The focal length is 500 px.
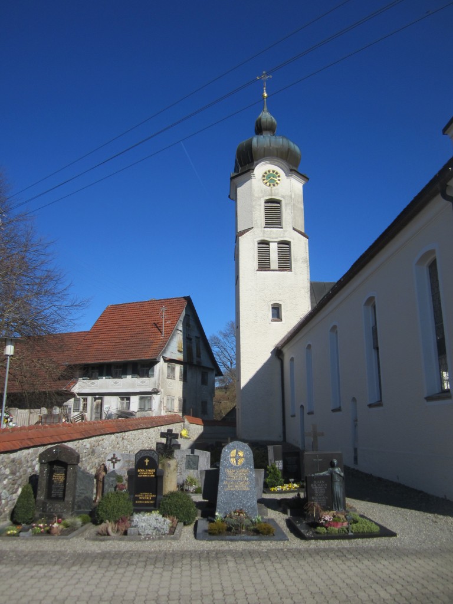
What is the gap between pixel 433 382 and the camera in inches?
444

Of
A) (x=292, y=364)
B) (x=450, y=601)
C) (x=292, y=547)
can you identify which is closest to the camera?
(x=450, y=601)

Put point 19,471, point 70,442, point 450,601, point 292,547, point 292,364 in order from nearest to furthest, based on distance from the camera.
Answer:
point 450,601
point 292,547
point 19,471
point 70,442
point 292,364

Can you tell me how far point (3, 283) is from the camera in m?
19.4

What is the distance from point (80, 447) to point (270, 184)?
2388 cm

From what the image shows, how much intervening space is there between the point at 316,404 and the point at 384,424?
27.0ft

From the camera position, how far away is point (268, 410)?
2947 cm

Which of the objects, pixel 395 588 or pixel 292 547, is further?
pixel 292 547

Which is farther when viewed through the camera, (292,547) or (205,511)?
(205,511)

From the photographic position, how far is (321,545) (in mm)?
7707

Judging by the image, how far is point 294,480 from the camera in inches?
548

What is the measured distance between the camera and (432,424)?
11023 mm

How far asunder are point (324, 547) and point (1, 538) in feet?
17.3

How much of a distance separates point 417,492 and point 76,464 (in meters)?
7.55

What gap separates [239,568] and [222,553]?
0.78 metres

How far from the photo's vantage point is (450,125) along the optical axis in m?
10.9

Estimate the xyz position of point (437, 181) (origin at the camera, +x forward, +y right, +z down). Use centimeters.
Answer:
(1028, 436, -248)

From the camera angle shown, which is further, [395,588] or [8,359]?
[8,359]

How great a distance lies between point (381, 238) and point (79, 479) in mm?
9535

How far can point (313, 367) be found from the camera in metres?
22.6

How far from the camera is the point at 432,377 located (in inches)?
445

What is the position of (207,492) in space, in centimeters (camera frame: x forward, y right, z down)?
(1005, -39, 385)

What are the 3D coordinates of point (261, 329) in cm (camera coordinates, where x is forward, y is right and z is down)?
(3022, 213, 166)
